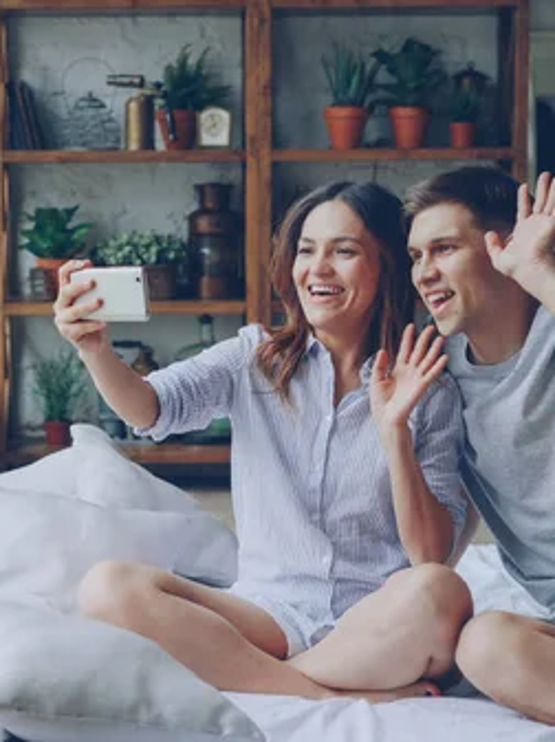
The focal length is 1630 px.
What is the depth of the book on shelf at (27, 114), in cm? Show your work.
Edge pixels: (23, 80), (24, 149)
Actual size ~ 23.5 cm
Apparent size = sqrt((24 - 23)**2 + (149 - 80)**2) = 69 px
Depth = focal length * actual size / apparent size = 1630 * 23.5 / 69 = 555.1 cm
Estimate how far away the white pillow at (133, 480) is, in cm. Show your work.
Edge pixels: (75, 424), (195, 511)
Actual size ~ 30.8 cm
Apparent size = sqrt((195 - 75)**2 + (511 - 424)**2) = 148 px
Depth = focal length * actual size / apparent size = 1630 * 30.8 / 148 = 339.2 cm
